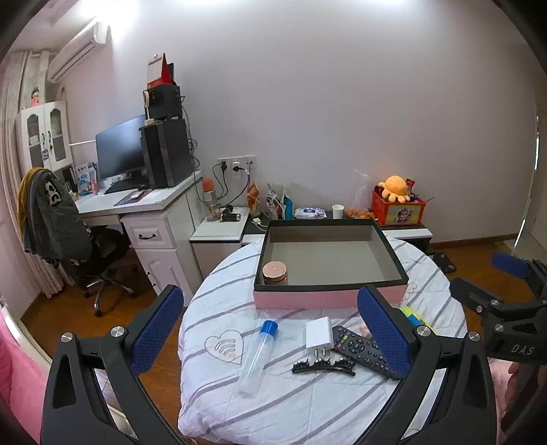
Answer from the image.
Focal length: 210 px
[INFO] estimated depth of the pink box at x=328, y=297: 33.4 centimetres
[INFO] the round table at x=204, y=294 distance from viewpoint: 39.9 centimetres
[INFO] measured depth of the rose-capped jar at x=274, y=272: 36.8 centimetres
[INFO] farther from lens, the black remote control at x=364, y=352 or the point at x=359, y=189: The point at x=359, y=189
[INFO] the white charger plug at x=319, y=335 ↔ the rose-capped jar at x=274, y=272 distance: 13.9 centimetres
[INFO] depth to the blue cap at x=269, y=328: 30.1 centimetres
[INFO] range to the point at x=163, y=284: 112.1 centimetres
